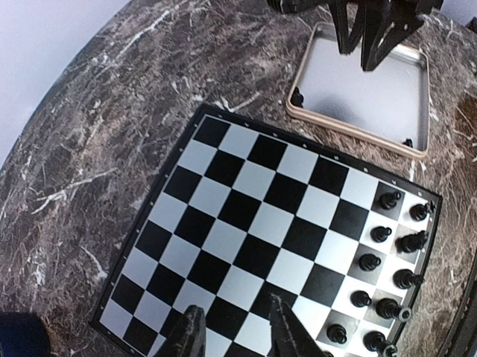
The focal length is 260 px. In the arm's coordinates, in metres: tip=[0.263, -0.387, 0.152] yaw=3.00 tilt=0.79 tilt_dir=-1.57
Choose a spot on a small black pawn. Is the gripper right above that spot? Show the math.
Small black pawn: pixel (405, 279)
Going straight down, the gripper lands at: (258, 292)
Gap right in the picture ≈ 0.130 m
Gap up in the picture ≈ -0.003 m
Picture right, in the arm's axes = (cos(yaw), sin(yaw)) = (cos(3.00), sin(3.00)) = (-0.990, 0.141)
Picture up, in the arm's axes = (-sin(yaw), cos(yaw)) = (-0.141, -0.990)
Move = gap right * picture right + gap up * picture up = 0.130 * (-0.990, 0.141) + (-0.003) * (-0.141, -0.990) = (-0.128, 0.021) m
New position = tip + move = (0.263, -0.387) + (-0.128, 0.021) = (0.135, -0.366) m
Length of the move = sqrt((-0.128)^2 + 0.021^2) = 0.130 m
Lined up (within 0.02 m)? 0.130 >= 0.02, so no
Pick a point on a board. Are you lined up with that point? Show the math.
Board: pixel (256, 212)
Going straight down, the gripper lands at: (258, 292)
Gap right in the picture ≈ 0.000 m
Gap up in the picture ≈ 0.071 m
Picture right, in the arm's axes = (cos(yaw), sin(yaw)) = (cos(3.00), sin(3.00)) = (-0.990, 0.141)
Picture up, in the arm's axes = (-sin(yaw), cos(yaw)) = (-0.141, -0.990)
Move = gap right * picture right + gap up * picture up = 0.000 * (-0.990, 0.141) + 0.071 * (-0.141, -0.990) = (-0.010, -0.070) m
New position = tip + move = (0.263, -0.387) + (-0.010, -0.070) = (0.253, -0.457) m
Length of the move = sqrt((-0.010)^2 + (-0.070)^2) = 0.071 m
Lined up (within 0.02 m)? 0.071 >= 0.02, so no
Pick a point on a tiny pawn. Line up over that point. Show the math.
Tiny pawn: pixel (370, 262)
Going straight down, the gripper lands at: (258, 292)
Gap right in the picture ≈ 0.098 m
Gap up in the picture ≈ 0.017 m
Picture right, in the arm's axes = (cos(yaw), sin(yaw)) = (cos(3.00), sin(3.00)) = (-0.990, 0.141)
Picture up, in the arm's axes = (-sin(yaw), cos(yaw)) = (-0.141, -0.990)
Move = gap right * picture right + gap up * picture up = 0.098 * (-0.990, 0.141) + 0.017 * (-0.141, -0.990) = (-0.099, -0.003) m
New position = tip + move = (0.263, -0.387) + (-0.099, -0.003) = (0.164, -0.390) m
Length of the move = sqrt((-0.099)^2 + (-0.003)^2) = 0.099 m
Lined up already (within 0.02 m)? 0.099 >= 0.02, so no
